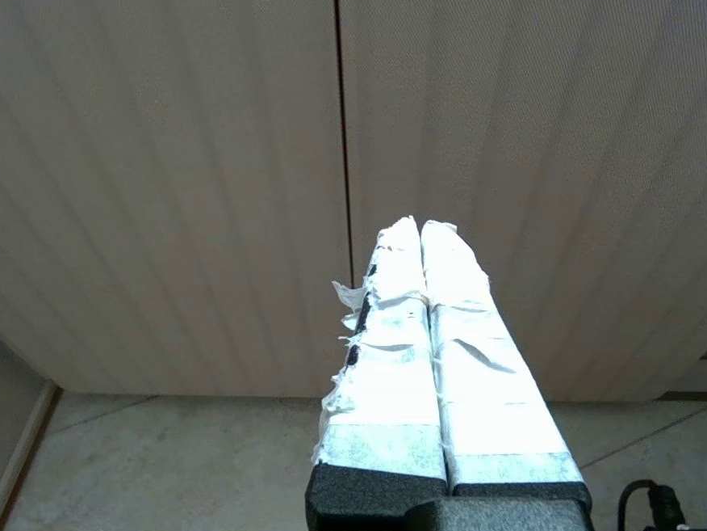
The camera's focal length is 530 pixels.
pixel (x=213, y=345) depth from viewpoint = 625 mm
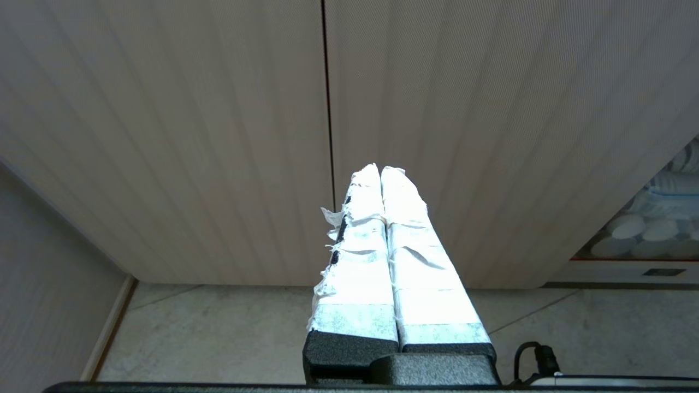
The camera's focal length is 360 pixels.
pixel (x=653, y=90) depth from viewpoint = 349 mm
